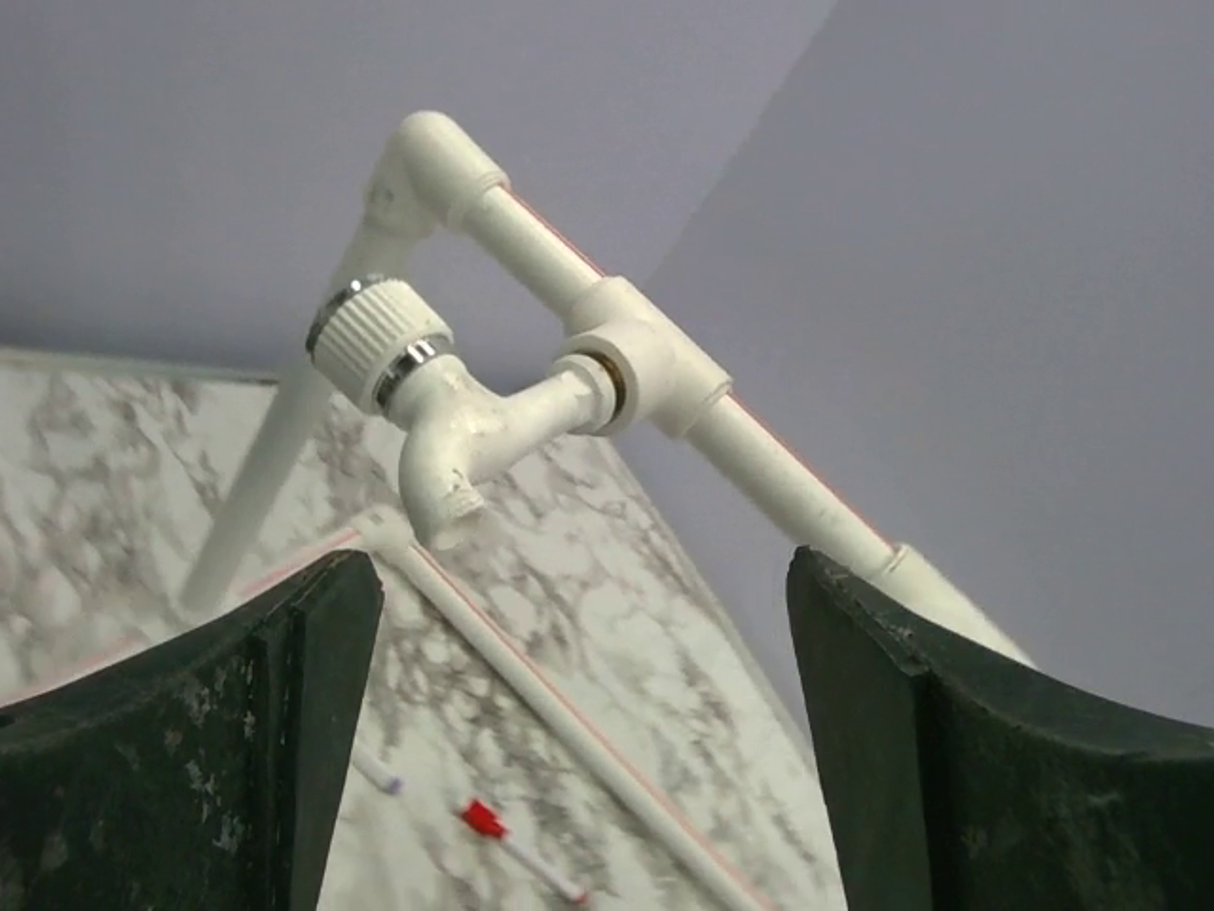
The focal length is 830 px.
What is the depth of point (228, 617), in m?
0.110
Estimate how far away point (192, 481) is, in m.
0.631
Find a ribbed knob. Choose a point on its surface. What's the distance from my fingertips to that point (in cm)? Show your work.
Where the fingertips would meet: at (581, 565), depth ≈ 14.9 cm
Ribbed knob: at (378, 317), depth ≈ 23.8 cm
Ahead = object depth − fingertip depth = 23.8 − 14.9 = 8.9 cm
Right of the fingertips ≈ -6.2 cm
Down from the fingertips ≈ -6.0 cm
Distance = √(ahead² + right² + down²) = √(8.9² + (-6.2)² + (-6.0)²) = 12.4 cm
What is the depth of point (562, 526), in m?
0.846
